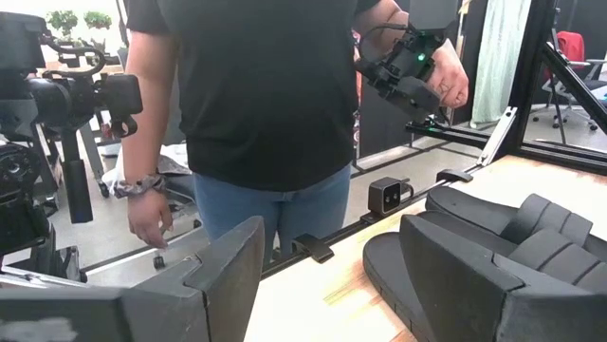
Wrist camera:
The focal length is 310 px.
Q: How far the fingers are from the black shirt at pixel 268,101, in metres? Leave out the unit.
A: 0.397
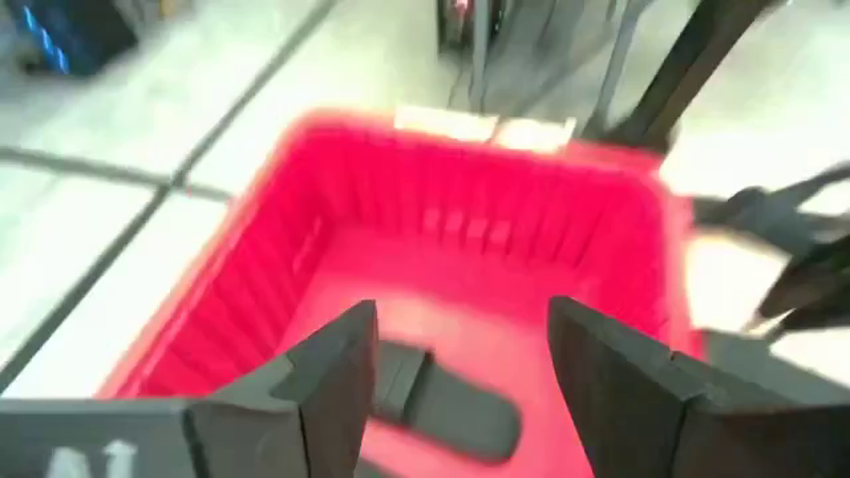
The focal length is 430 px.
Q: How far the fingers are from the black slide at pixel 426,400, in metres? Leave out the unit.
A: 0.430
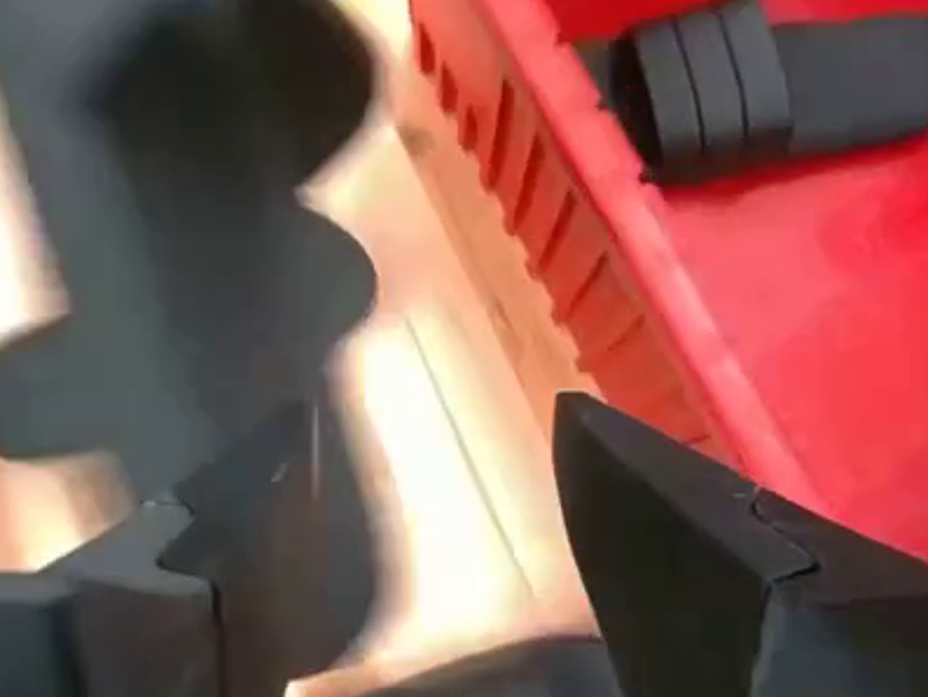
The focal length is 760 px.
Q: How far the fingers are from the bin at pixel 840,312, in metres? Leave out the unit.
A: 0.428
